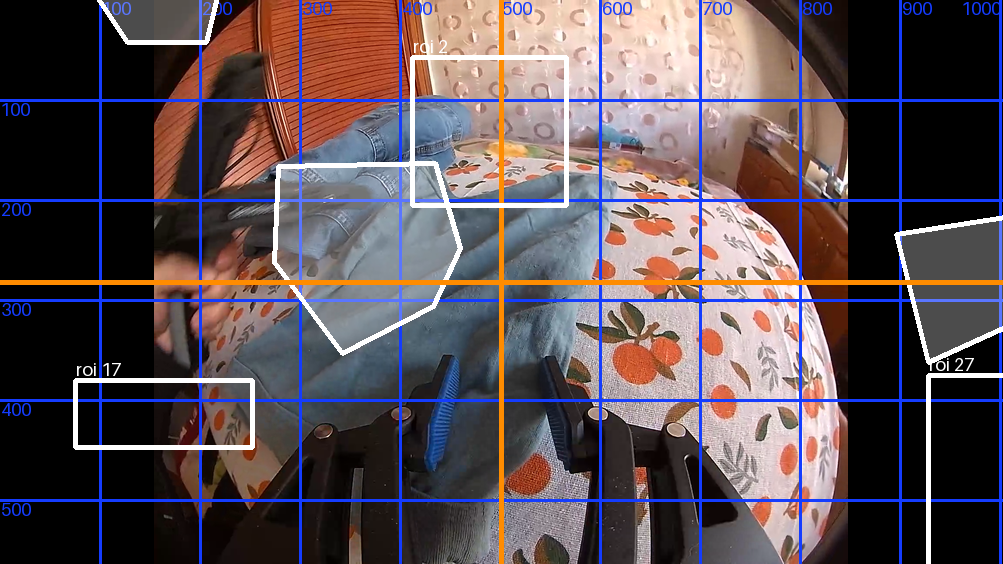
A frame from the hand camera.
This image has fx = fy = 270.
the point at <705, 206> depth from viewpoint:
0.233 m
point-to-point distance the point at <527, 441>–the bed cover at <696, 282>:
0.165 m
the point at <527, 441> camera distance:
0.098 m
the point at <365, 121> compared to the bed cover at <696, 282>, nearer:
the bed cover at <696, 282>
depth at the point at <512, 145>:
1.121 m
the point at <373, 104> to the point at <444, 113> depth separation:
0.475 m
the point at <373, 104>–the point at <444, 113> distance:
0.816 m
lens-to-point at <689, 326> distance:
0.136 m
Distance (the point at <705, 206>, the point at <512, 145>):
1.086 m
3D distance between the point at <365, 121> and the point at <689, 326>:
0.442 m
